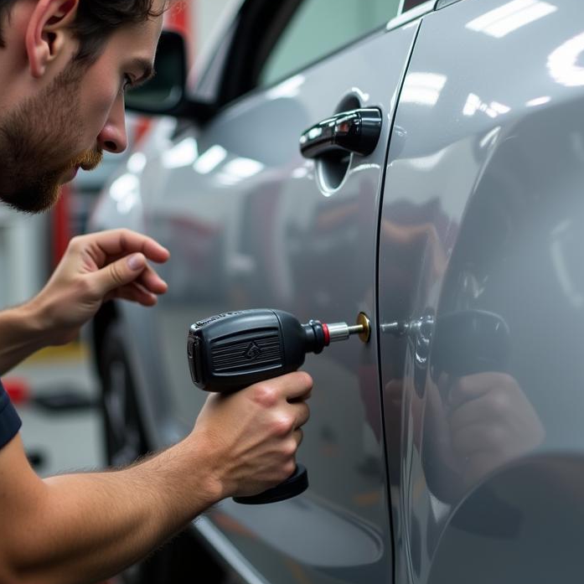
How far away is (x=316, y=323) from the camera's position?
1069 mm

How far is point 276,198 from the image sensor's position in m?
1.38

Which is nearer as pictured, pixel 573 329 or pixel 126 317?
pixel 573 329

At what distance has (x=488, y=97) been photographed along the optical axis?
35.0 inches

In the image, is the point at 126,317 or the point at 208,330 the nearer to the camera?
the point at 208,330

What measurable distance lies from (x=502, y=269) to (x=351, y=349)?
317 millimetres

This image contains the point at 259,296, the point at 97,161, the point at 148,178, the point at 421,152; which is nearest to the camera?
the point at 421,152

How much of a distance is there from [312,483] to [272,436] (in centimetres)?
28

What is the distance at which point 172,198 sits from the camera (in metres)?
1.88

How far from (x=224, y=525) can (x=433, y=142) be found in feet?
3.26

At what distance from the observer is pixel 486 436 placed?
2.79ft

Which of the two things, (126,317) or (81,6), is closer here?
(81,6)

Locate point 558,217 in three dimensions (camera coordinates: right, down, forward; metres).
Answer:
(0.23, -0.07, 0.79)

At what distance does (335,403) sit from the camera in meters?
1.18

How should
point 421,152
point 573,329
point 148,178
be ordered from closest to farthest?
point 573,329 → point 421,152 → point 148,178

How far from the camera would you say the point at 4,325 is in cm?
150

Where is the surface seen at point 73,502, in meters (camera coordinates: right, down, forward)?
(-0.23, 0.22, 0.92)

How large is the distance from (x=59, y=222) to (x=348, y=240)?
5.81 metres

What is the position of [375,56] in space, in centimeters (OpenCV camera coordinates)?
(11, -31, 117)

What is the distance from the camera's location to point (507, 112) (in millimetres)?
855

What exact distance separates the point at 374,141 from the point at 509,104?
0.81 ft

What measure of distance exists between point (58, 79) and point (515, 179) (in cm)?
52

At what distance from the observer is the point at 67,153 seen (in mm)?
1062
